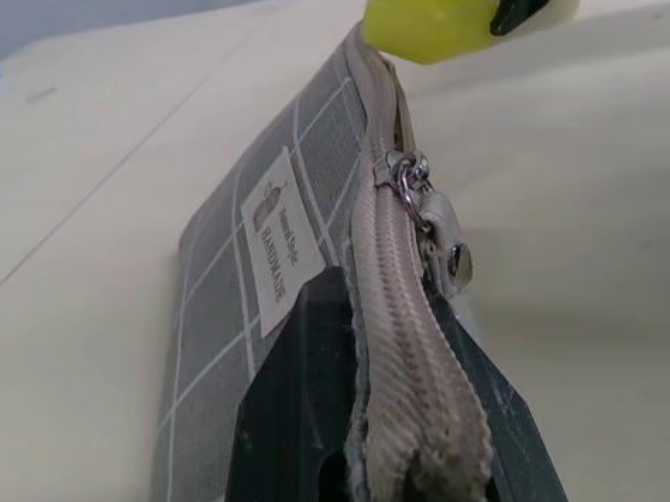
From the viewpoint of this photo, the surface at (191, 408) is 15 centimeters away.
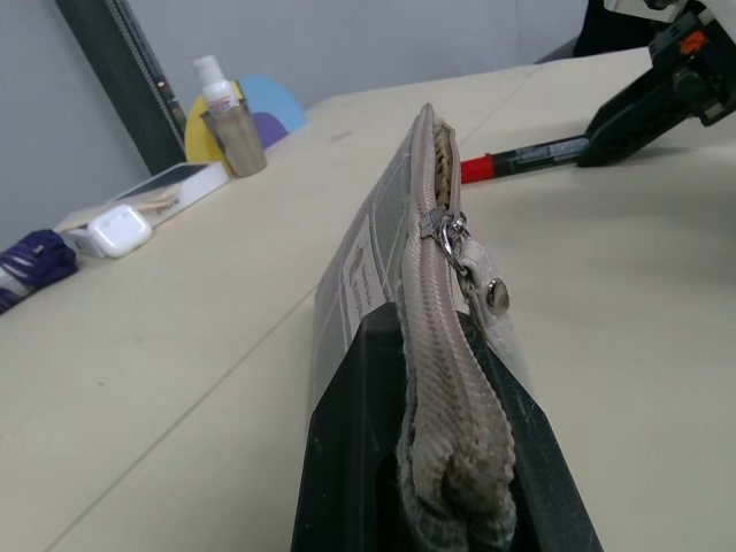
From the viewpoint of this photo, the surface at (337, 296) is 18 centimeters away.
